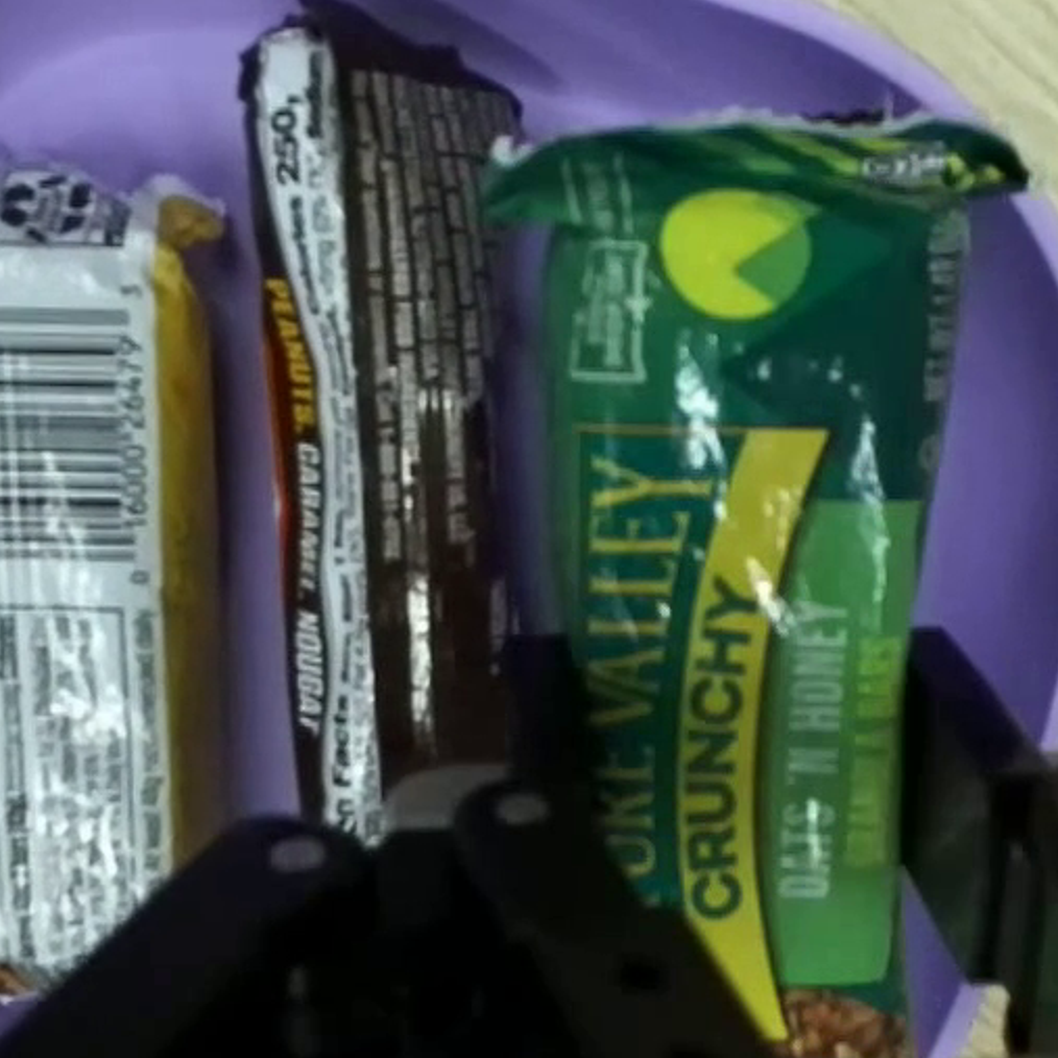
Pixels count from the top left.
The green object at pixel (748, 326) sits 0.146 metres from the camera.
